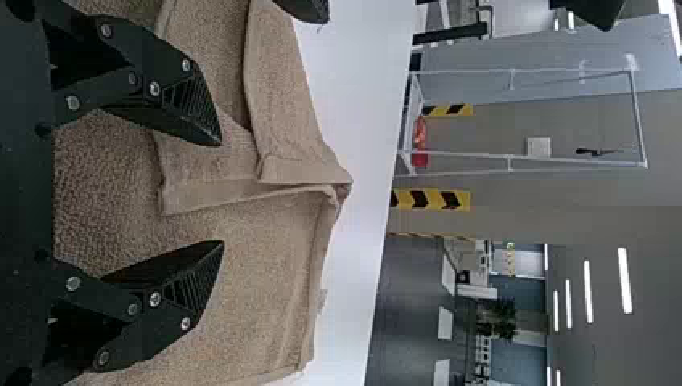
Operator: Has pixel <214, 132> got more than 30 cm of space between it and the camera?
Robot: no
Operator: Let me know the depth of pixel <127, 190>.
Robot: about 17.7 cm
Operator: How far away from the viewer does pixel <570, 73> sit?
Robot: about 196.1 cm
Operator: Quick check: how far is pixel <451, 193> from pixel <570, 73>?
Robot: about 94.6 cm
